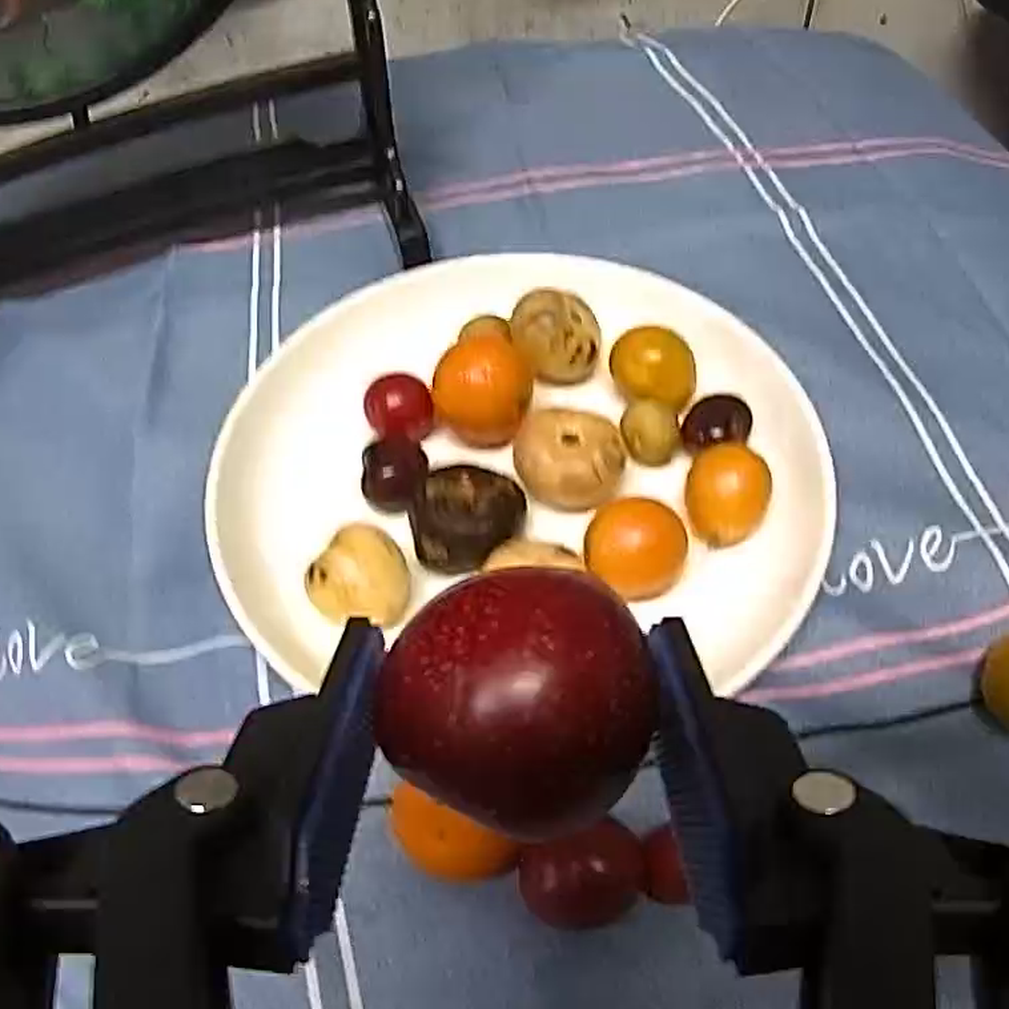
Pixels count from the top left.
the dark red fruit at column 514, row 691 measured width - 0.04 meters
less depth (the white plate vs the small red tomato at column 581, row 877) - the small red tomato
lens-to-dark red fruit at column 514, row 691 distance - 0.10 meters
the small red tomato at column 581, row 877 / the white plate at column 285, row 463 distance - 0.21 meters
